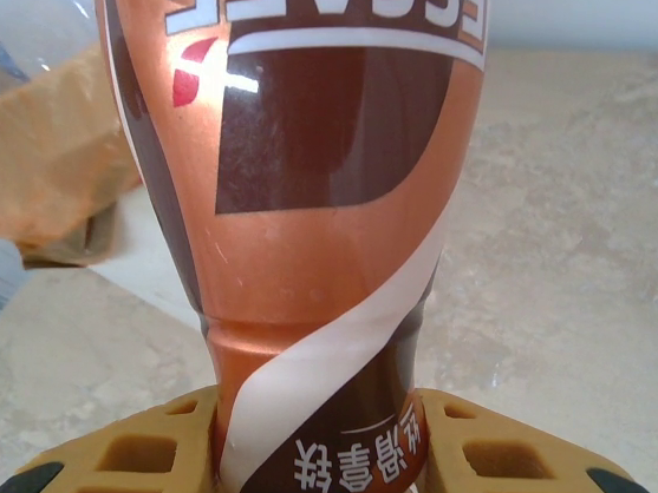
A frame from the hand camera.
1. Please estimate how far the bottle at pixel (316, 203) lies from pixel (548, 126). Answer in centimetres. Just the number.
46.1
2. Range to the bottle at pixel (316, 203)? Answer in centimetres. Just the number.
5.3
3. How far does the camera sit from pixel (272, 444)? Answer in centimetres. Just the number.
6.4
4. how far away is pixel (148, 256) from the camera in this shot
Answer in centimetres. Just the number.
22.4
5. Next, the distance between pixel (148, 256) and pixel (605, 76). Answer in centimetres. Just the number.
46.3
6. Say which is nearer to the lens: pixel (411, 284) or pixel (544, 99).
pixel (411, 284)
